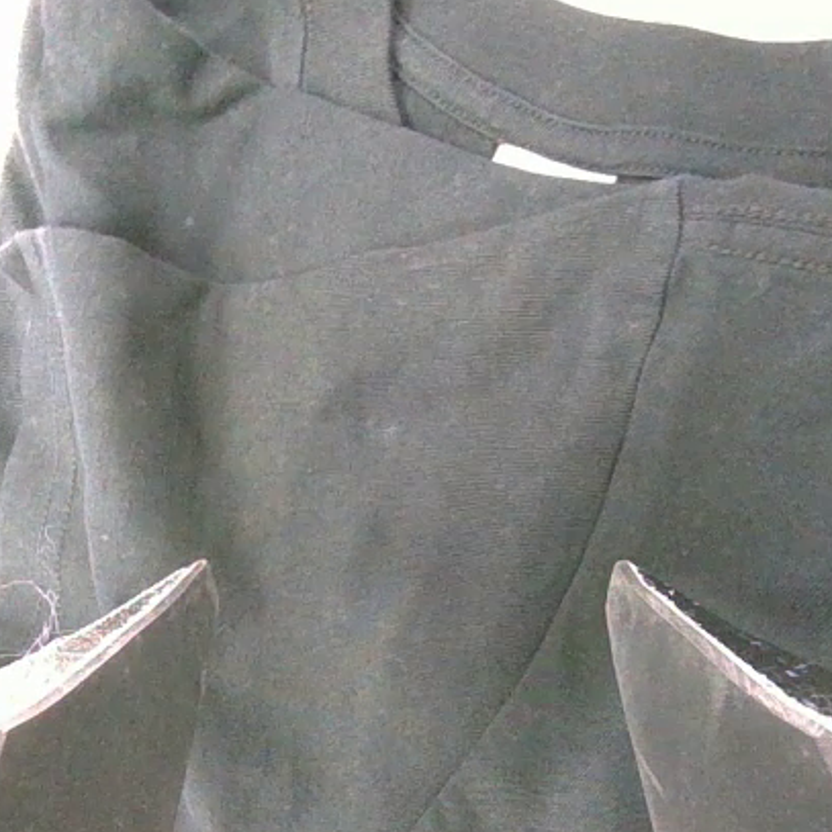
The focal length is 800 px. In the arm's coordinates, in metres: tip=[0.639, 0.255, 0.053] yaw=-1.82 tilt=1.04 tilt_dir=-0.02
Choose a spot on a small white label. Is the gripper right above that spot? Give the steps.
Small white label: at (507, 156)
Going straight down, the gripper lands at: (443, 586)
Gap right in the image ≈ 0.013 m
Gap up in the image ≈ 0.099 m
Image right, in the arm's axes = (cos(yaw), sin(yaw)) = (cos(-1.82), sin(-1.82)) = (-0.247, -0.969)
Image up, in the arm's axes = (-sin(yaw), cos(yaw)) = (0.969, -0.247)
Move = gap right × image right + gap up × image up = 0.013 × (-0.247, -0.969) + 0.099 × (0.969, -0.247) = (0.093, -0.037) m
Goal = tip + move = (0.639, 0.255) + (0.093, -0.037) = (0.732, 0.218) m
Length of the move = √(0.093² + (-0.037)²) = 0.100 m
Lined up (within 0.02 m)? 0.100 ≥ 0.02, so no
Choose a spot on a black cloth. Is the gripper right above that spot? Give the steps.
Black cloth: at (348, 360)
Going straight down, the gripper lands at: (443, 586)
Gap right in the image ≈ -0.022 m
Gap up in the image ≈ 0.051 m
Image right, in the arm's axes = (cos(yaw), sin(yaw)) = (cos(-1.82), sin(-1.82)) = (-0.247, -0.969)
Image up, in the arm's axes = (-sin(yaw), cos(yaw)) = (0.969, -0.247)
Move = gap right × image right + gap up × image up = -0.022 × (-0.247, -0.969) + 0.051 × (0.969, -0.247) = (0.055, 0.009) m
Goal = tip + move = (0.639, 0.255) + (0.055, 0.009) = (0.694, 0.264) m
Length of the move = √(0.055² + 0.009²) = 0.056 m
Lined up (within 0.02 m)? 0.056 ≥ 0.02, so no
